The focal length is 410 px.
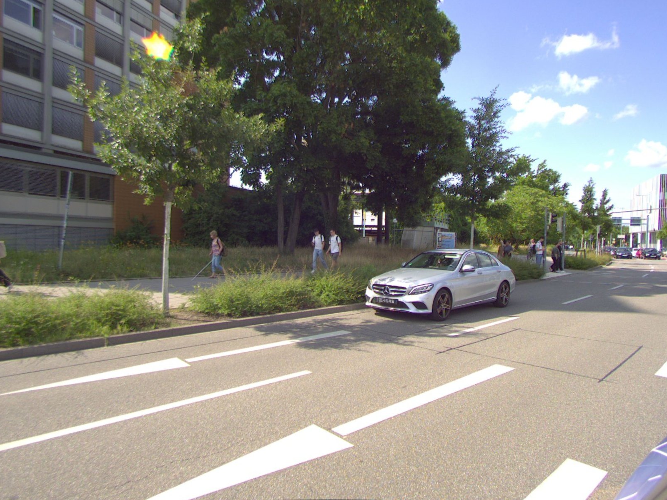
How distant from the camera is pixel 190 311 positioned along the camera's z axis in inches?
333

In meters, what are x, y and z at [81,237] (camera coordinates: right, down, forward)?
(-13.18, -0.62, 21.67)

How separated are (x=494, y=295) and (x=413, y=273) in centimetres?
252

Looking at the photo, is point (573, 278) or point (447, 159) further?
point (573, 278)

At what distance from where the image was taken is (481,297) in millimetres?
9537

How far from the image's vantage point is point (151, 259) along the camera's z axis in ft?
50.8

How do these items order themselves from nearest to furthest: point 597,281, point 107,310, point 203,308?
point 107,310 < point 203,308 < point 597,281

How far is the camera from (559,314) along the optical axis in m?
9.14

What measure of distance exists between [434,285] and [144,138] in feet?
19.4

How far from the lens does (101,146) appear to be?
7559 millimetres

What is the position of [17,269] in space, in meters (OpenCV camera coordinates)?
(-8.82, 0.52, 11.56)

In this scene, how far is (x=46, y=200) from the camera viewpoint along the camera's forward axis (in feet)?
66.1

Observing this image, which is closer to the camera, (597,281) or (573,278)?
(597,281)

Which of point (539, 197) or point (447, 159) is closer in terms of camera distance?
point (447, 159)

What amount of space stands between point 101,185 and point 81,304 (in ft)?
61.3

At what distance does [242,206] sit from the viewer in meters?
31.4

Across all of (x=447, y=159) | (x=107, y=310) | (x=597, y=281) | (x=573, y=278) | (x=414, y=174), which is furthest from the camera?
(x=414, y=174)

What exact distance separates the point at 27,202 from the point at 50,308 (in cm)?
1688

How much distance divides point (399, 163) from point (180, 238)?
50.9ft

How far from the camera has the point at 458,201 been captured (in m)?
15.6

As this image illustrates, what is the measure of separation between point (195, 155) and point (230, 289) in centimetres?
270

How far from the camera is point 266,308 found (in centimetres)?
854

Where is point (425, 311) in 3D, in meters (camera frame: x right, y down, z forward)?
(1.83, 1.18, 8.30)
